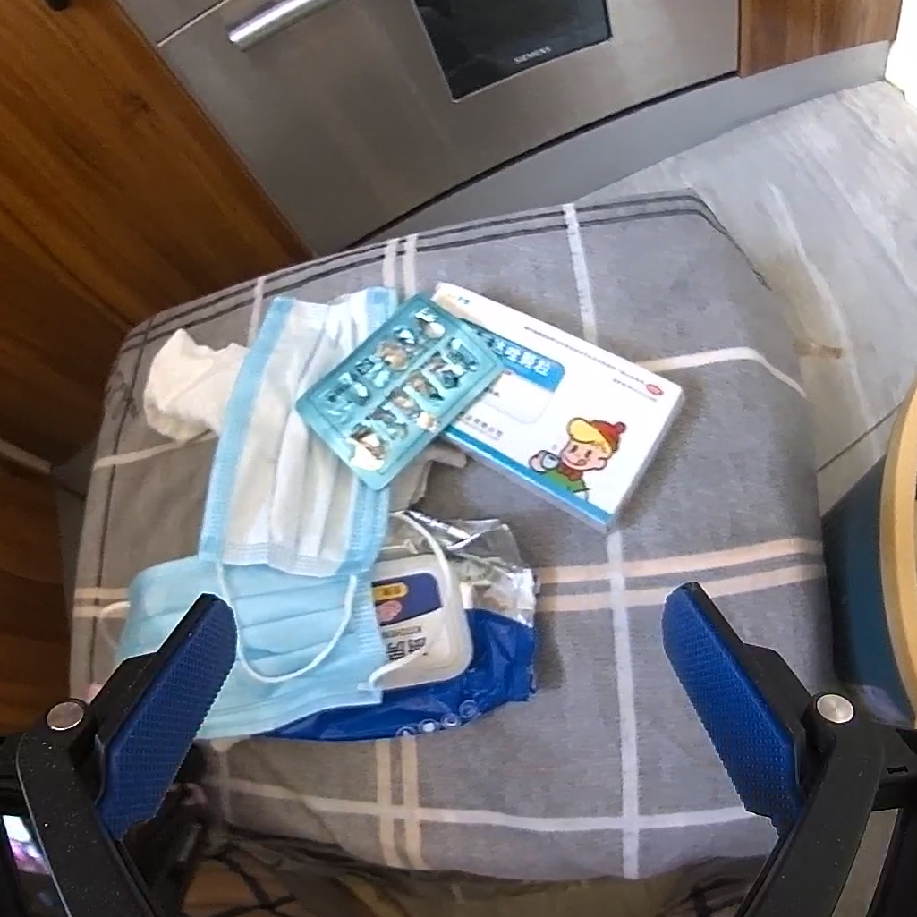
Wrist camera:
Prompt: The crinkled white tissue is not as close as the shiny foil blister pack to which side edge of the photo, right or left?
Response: right

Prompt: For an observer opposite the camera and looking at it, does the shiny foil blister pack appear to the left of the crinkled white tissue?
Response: yes

